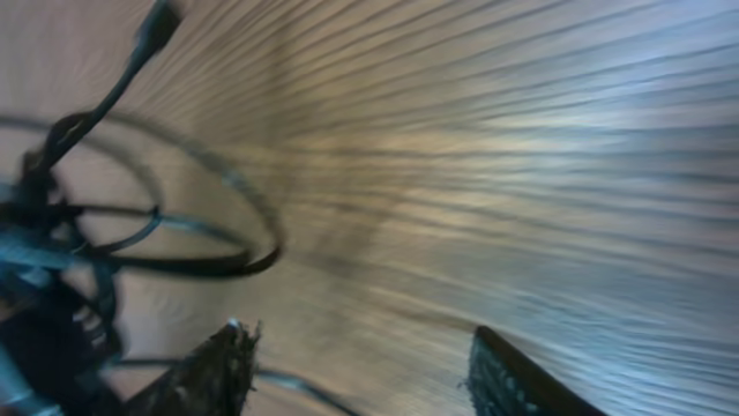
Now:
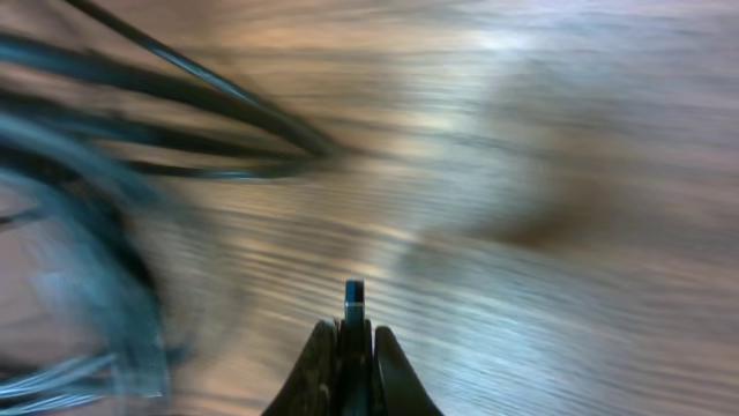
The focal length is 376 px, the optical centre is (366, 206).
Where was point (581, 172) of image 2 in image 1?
[562, 236]
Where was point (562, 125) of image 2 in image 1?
[544, 202]
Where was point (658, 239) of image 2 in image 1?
[628, 289]
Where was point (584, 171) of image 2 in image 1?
[565, 235]
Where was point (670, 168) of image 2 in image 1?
[627, 234]
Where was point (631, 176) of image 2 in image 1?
[599, 240]
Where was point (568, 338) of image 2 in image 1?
[570, 363]
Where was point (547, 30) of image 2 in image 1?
[525, 135]
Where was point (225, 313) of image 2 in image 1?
[328, 330]
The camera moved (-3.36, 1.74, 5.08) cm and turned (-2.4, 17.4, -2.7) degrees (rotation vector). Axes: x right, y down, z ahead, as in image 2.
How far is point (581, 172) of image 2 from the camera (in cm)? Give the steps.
In image 1: (562, 236)
Lens distortion: small
Without the rotation = (562, 236) rotated by (2.4, -17.4, 2.7) degrees = (432, 224)
Shift in x = 432 - 581 = -149 px
Pixels from centre = 432 - 366 = 66 px
Depth = (focal length × move right - pixels from centre × move ahead) / shift = (376 × (-3.36) - 66 × 5.08) / (-149) = (-1263.36 - 335.28) / (-149) = -1598.64 / (-149) = 10.7 cm
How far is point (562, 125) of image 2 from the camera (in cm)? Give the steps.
In image 1: (544, 202)
Lens distortion: small
Without the rotation = (544, 202) rotated by (2.4, -17.4, 2.7) degrees = (419, 192)
Shift in x = 419 - 562 = -143 px
Pixels from centre = 419 - 366 = 53 px
Depth = (focal length × move right - pixels from centre × move ahead) / shift = (376 × (-3.36) - 53 × 5.08) / (-143) = (-1263.36 - 269.24) / (-143) = -1532.6 / (-143) = 10.7 cm
